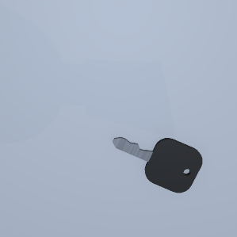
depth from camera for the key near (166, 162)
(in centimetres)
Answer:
16.1 centimetres.
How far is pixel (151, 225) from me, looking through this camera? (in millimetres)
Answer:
Looks like 175 millimetres.
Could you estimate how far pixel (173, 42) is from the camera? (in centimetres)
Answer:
Approximately 14.7 centimetres.
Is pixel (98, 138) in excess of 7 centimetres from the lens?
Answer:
yes
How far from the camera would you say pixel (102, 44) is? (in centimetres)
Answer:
14.8 centimetres from the camera.
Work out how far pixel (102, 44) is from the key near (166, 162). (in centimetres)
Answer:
About 7.5 centimetres, straight-line.
